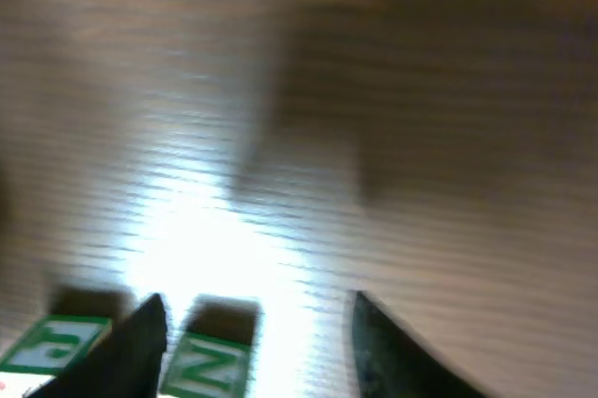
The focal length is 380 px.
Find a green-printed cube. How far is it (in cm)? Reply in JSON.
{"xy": [208, 368], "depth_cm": 13.0}
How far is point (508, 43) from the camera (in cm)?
10.3
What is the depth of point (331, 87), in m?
0.111
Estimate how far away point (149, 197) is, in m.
0.128
